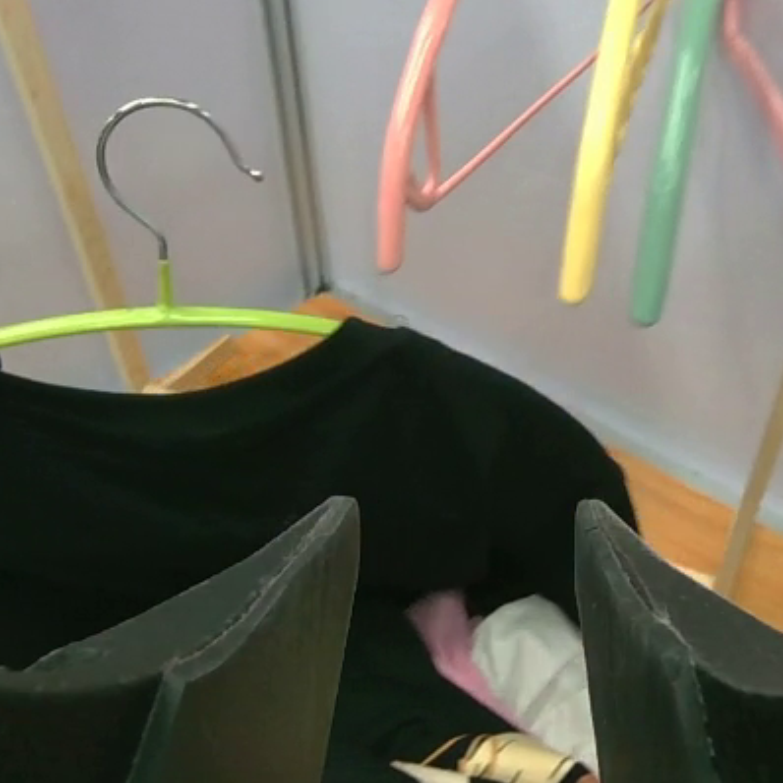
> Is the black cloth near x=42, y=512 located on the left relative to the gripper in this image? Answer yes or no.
yes
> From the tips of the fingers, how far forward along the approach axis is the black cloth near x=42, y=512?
Moving straight along its axis, the tool tip reaches the level of the black cloth near x=42, y=512 after 10.0 cm.
